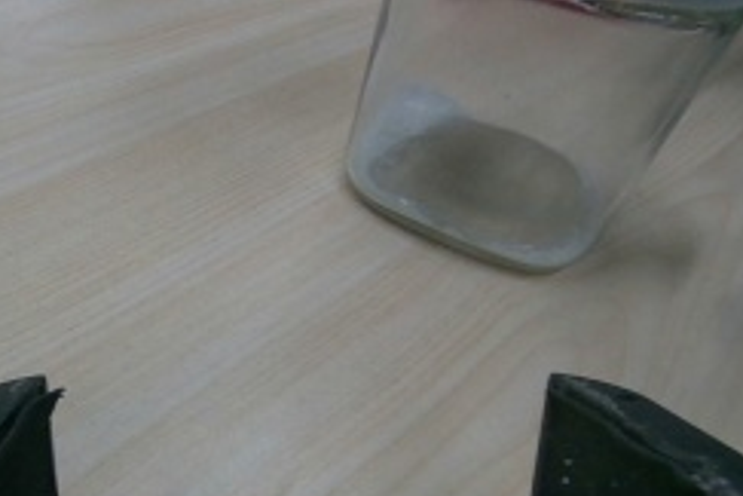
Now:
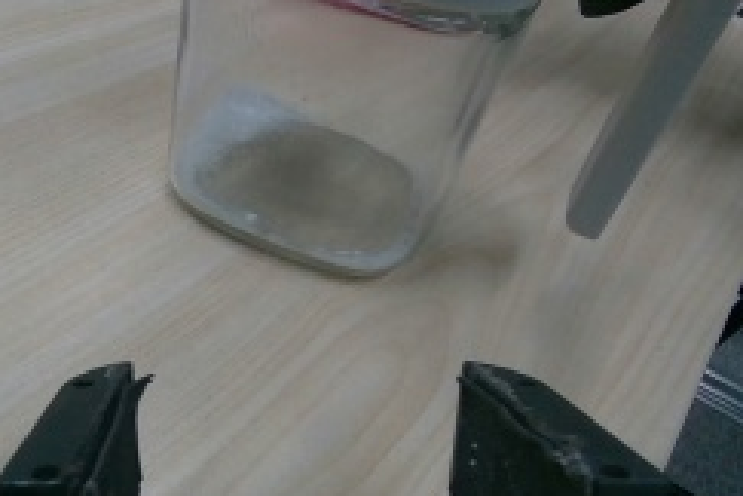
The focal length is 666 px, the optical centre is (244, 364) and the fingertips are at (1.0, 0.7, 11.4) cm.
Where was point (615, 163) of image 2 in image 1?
out of view
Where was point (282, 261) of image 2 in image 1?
[457, 254]
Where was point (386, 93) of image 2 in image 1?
[576, 91]
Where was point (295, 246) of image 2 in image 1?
[469, 240]
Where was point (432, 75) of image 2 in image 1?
[628, 73]
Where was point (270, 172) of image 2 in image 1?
[443, 168]
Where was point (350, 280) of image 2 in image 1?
[524, 274]
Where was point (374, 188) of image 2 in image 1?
[545, 184]
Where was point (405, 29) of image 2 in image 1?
[604, 25]
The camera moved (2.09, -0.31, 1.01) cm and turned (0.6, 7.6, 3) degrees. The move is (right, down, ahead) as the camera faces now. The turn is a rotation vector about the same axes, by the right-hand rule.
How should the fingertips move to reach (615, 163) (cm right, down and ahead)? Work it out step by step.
Match in image 1: out of view, so can't triangulate
Depth ≈ 15.3 cm
Right of the camera = (x - centre x) × depth / focal length = (615 - 244) × 15.3 / 666 = 8.5 cm
Down from the camera = (y - centre y) × depth / focal length = (163 - 364) × 15.3 / 666 = -4.6 cm
From the fingertips = (right, down, depth) - fingertips = (8.5, -4.6, 15.3) - (1.0, 0.7, 11.4) = (7.5, -5.3, 3.9) cm
Between the fingers? no
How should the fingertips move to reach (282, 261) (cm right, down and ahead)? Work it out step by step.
Match in image 1: (457, 254)
Lens distortion: small
Corrected for the turn = (457, 254) rotated by (-0.6, -7.6, -3) degrees = (357, 256)
Parallax in x = 357 - 282 = 75 px
Pixels from centre = 357 - 244 = 113 px
Depth = (focal length × move right - pixels from centre × move ahead) / parallax = (666 × 2.09 - 113 × 1.01) / 75 = (1391.94 - 114.13) / 75 = 1277.81 / 75 = 17.0 cm
Right of the camera = (x - centre x) × depth / focal length = (282 - 244) × 17.0 / 666 = 1.0 cm
Down from the camera = (y - centre y) × depth / focal length = (261 - 364) × 17.0 / 666 = -2.6 cm
From the fingertips = (right, down, depth) - fingertips = (1.0, -2.6, 17.0) - (1.0, 0.7, 11.4) = (0.0, -3.3, 5.6) cm
Between the fingers? no
